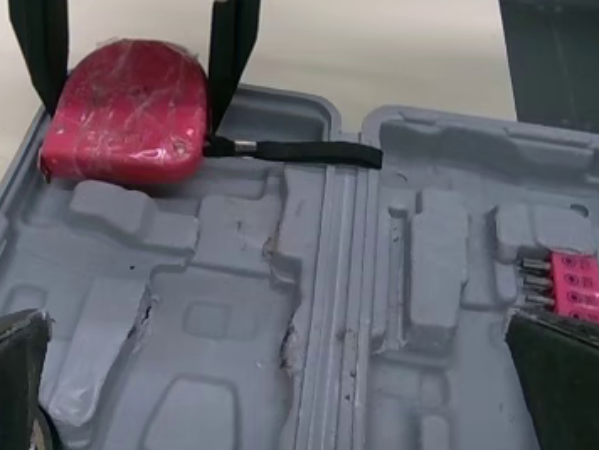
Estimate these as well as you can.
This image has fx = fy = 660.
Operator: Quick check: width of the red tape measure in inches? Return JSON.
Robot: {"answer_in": 2.2}
